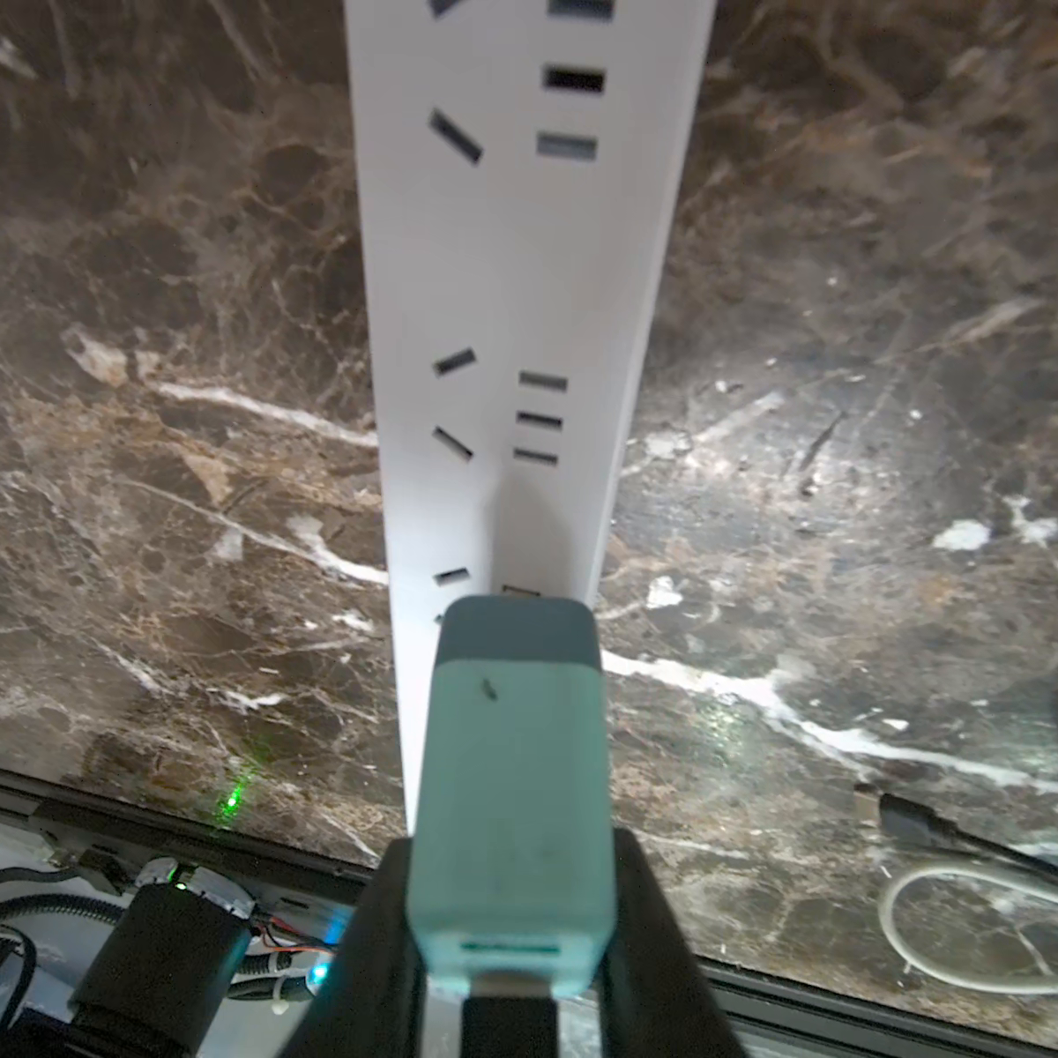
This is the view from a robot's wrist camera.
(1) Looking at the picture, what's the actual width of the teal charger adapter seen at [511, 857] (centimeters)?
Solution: 2.5
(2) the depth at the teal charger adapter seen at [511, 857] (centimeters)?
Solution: 7.2
